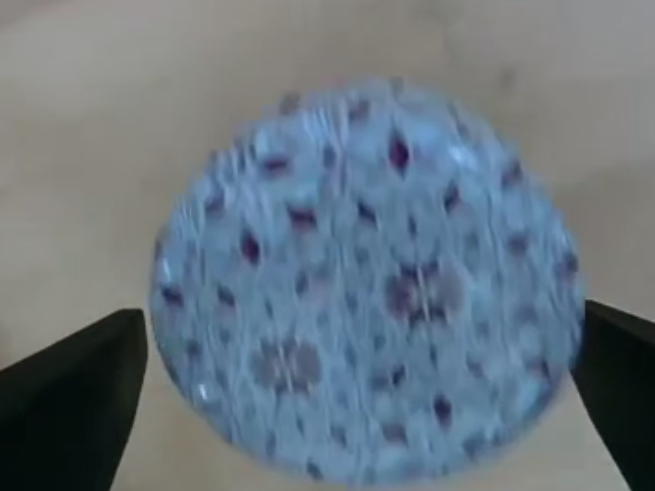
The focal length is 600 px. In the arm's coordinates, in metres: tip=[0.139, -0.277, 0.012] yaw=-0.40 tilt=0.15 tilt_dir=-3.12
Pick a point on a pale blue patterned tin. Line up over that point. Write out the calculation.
Pale blue patterned tin: pixel (367, 282)
Spot straight below the gripper: (350, 325)
Error right in the image ≈ 0.003 m
Error up in the image ≈ 0.018 m
Image right, in the arm's axes = (cos(yaw), sin(yaw)) = (cos(-0.40), sin(-0.40)) = (0.921, -0.389)
Image up, in the arm's axes = (-sin(yaw), cos(yaw)) = (0.389, 0.921)
Move = error right × image right + error up × image up = 0.003 × (0.921, -0.389) + 0.018 × (0.389, 0.921) = (0.010, 0.015) m
New position = tip + move = (0.139, -0.277) + (0.010, 0.015) = (0.149, -0.262) m
Distance to move = √(0.010² + 0.015²) = 0.018 m
Lined up already (within 0.02 m)? 0.018 < 0.02, so yes
